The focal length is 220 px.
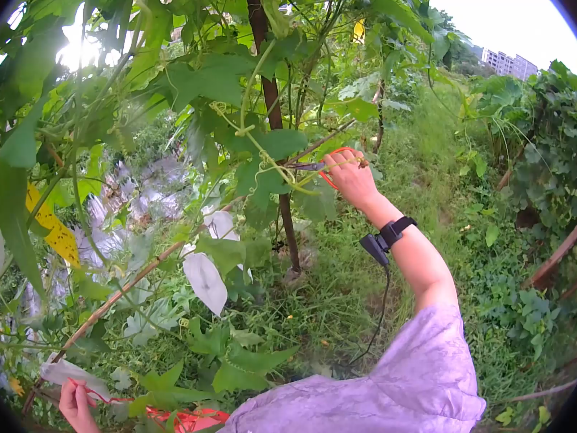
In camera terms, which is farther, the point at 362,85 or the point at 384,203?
the point at 362,85

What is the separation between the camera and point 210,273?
0.592 m

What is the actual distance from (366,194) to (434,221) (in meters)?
1.661

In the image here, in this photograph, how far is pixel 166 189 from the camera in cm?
207.6

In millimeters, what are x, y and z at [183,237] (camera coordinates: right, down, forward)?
(-253, 51, 492)

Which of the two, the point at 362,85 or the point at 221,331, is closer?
the point at 221,331

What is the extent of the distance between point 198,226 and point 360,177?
39.0 centimetres

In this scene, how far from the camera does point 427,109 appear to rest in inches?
125.43

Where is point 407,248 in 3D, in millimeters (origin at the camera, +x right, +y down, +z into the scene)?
(201, 55, 336)

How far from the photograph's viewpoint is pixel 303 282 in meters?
1.387

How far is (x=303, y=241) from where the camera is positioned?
1.512 meters

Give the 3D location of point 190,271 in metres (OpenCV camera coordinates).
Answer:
(-0.262, 0.148, 0.546)

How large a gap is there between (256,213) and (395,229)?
625 millimetres

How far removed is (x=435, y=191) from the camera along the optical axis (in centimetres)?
182.4

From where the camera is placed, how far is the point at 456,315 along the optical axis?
21.1cm

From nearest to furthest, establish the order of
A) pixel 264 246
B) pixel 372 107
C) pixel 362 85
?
pixel 264 246 → pixel 372 107 → pixel 362 85

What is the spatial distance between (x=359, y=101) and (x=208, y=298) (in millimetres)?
928

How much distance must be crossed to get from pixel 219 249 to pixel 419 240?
0.374 meters

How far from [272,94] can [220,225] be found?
370mm

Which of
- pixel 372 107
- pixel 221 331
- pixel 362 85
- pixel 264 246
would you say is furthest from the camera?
pixel 362 85

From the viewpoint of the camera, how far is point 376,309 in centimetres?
130.7

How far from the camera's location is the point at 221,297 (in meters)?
0.639
